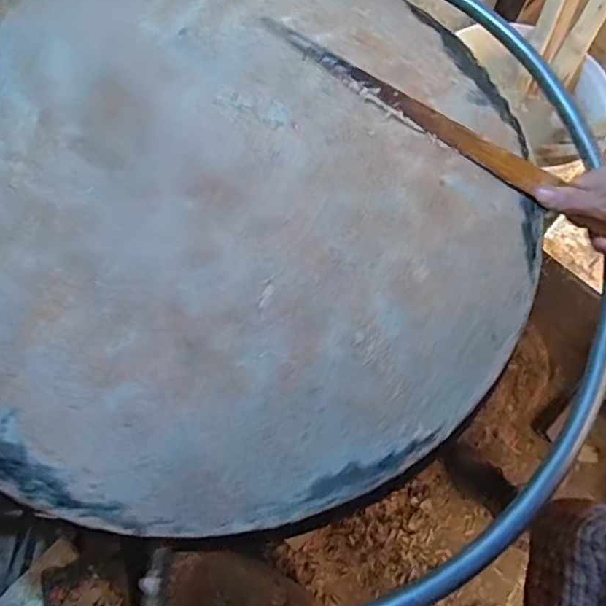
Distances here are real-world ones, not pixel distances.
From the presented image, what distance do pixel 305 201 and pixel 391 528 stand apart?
3.118 ft

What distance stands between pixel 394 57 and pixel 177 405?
16.92 inches

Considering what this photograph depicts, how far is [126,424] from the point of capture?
16.28 inches

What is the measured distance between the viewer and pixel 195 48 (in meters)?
0.558

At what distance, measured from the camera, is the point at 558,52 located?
0.812 meters

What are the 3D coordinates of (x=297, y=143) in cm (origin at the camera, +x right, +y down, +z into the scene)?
(-0.7, -16.1, 51.6)

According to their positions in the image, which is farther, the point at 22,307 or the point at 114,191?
the point at 114,191

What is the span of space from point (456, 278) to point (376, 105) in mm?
201

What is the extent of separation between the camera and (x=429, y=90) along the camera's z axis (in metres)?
0.549

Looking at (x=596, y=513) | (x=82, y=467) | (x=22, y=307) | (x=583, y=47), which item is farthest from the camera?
(x=583, y=47)

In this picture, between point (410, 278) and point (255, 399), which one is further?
point (410, 278)

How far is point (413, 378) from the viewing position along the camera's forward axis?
1.461 ft

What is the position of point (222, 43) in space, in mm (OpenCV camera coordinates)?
(-90, -289, 562)

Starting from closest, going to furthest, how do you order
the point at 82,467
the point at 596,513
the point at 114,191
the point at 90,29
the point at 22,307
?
the point at 82,467 → the point at 22,307 → the point at 114,191 → the point at 90,29 → the point at 596,513

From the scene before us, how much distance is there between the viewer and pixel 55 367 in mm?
429

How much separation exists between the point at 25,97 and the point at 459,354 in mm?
497

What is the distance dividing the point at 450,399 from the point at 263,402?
153mm

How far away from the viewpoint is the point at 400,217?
0.493 metres

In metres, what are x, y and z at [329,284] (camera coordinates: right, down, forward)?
(0.023, -0.018, 0.466)

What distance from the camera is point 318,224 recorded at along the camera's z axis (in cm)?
48.5

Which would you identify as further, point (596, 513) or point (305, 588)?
point (305, 588)

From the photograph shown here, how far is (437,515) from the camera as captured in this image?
122.2cm

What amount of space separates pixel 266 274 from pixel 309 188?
0.098m
